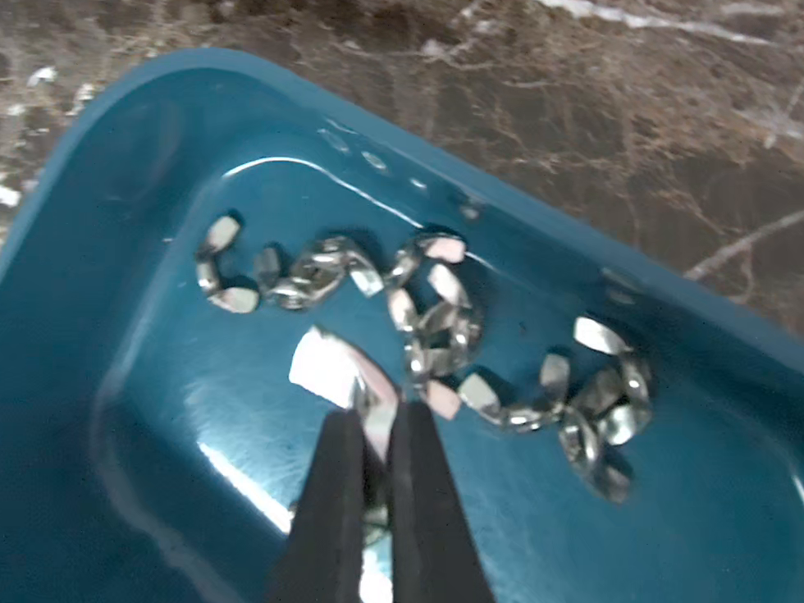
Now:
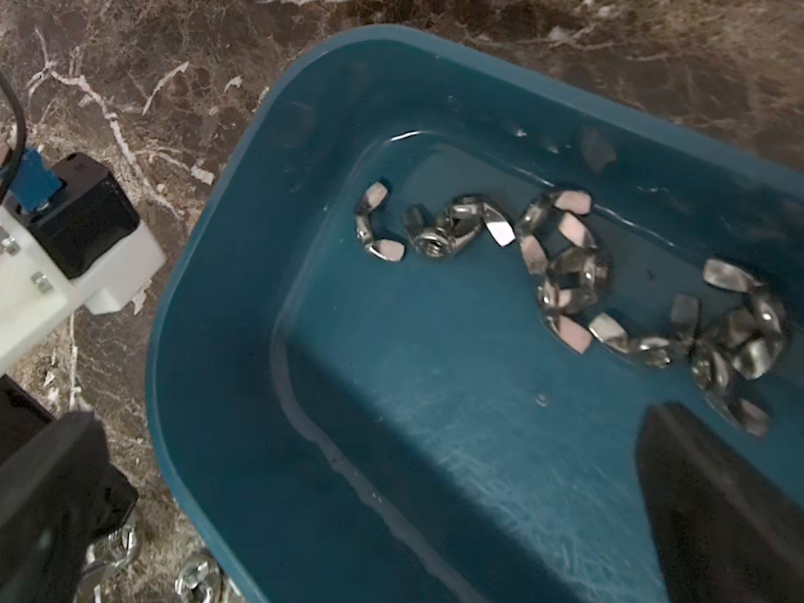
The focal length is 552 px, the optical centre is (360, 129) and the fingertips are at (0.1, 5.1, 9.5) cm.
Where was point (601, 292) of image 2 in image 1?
[472, 353]
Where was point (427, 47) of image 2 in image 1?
[278, 85]
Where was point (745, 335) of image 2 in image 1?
[612, 397]
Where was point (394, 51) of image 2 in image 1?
[238, 80]
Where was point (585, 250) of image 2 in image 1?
[457, 308]
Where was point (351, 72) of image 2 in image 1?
[188, 100]
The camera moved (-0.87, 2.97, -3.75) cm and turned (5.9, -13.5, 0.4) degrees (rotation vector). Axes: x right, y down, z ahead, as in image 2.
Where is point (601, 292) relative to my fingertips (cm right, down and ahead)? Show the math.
Same point in image 1: (472, 353)
Lens distortion: small
Without the rotation = (472, 353) rotated by (-5.9, 13.5, -0.4) degrees = (629, 444)
Parallax in y = 444 - 292 = 152 px
Pixels from centre = 444 - 129 = 315 px
Depth = (focal length * move down - pixels from centre * move ahead) / parallax = (552 * 2.97 - 315 * (-3.75)) / 152 = (1639.44 - (-1181.25)) / 152 = 2820.69 / 152 = 18.6 cm
Right of the camera: about 8.1 cm
Down from the camera: about 5.2 cm
Offset = (right, down, depth) - fingertips = (8.1, 5.2, 18.6) - (0.1, 5.1, 9.5) = (8.0, 0.1, 9.1) cm
Would closing now pinch that exact spot? no
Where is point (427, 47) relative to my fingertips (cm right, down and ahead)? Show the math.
Same point in image 1: (278, 85)
Lens distortion: small
Without the rotation = (278, 85) rotated by (-5.9, 13.5, -0.4) degrees = (409, 142)
Parallax in y = 142 - 47 = 95 px
Pixels from centre = 142 - 129 = 13 px
Depth = (focal length * move down - pixels from centre * move ahead) / parallax = (552 * 2.97 - 13 * (-3.75)) / 95 = (1639.44 - (-48.75)) / 95 = 1688.19 / 95 = 17.8 cm
Right of the camera: about 2.1 cm
Down from the camera: about -2.5 cm
Offset = (right, down, depth) - fingertips = (2.1, -2.5, 17.8) - (0.1, 5.1, 9.5) = (2.0, -7.6, 8.3) cm
Would closing now pinch that exact spot? no
